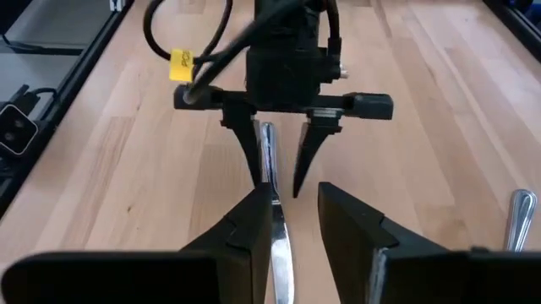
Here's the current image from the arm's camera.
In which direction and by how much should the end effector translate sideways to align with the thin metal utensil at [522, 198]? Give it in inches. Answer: right by 10.5 in
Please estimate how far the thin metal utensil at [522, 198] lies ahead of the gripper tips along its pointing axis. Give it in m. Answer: approximately 0.167 m
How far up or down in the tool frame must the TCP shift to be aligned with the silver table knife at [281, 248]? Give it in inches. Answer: down by 4.8 in
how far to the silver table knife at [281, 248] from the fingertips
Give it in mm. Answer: approximately 168 mm
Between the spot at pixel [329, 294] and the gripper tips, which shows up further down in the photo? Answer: the spot at pixel [329, 294]
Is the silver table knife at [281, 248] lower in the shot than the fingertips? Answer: yes
